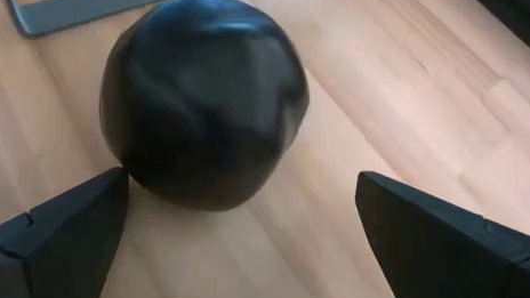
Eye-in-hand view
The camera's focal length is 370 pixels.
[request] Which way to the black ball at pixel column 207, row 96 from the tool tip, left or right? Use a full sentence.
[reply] With the gripper as reference, the black ball at pixel column 207, row 96 sits to the left.
